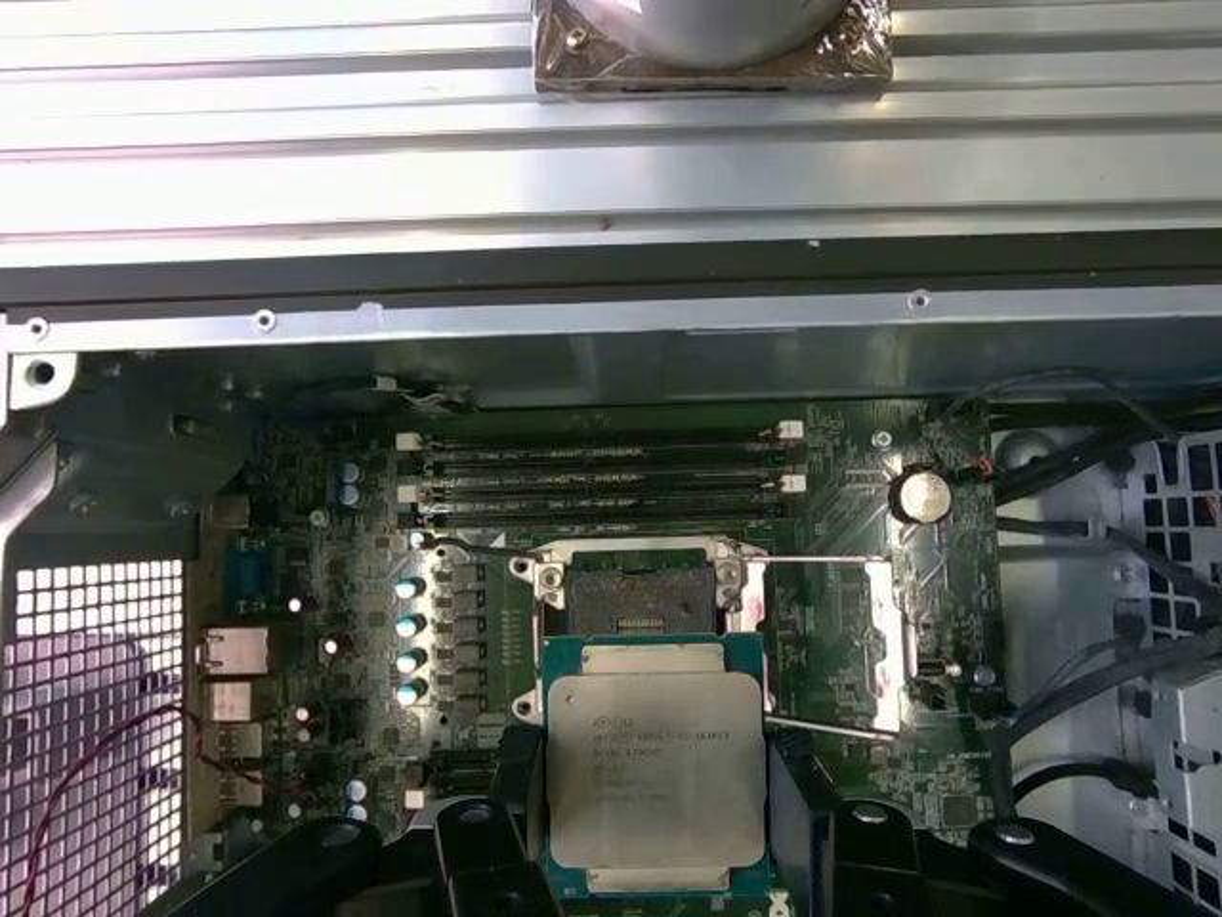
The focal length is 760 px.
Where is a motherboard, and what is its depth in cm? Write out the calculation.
Position in the image: (422, 554)
Endpoints: (220, 614), (999, 622)
Apparent size = sqrt((999 - 220)^2 + (622 - 614)^2) = 779 px
Real size: about 30.4 cm
Depth = focal length * real size / apparent size = 760 * 30.4 / 779 = 29.7 cm
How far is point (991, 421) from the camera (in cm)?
31.5
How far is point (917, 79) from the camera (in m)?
0.336
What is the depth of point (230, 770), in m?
0.283
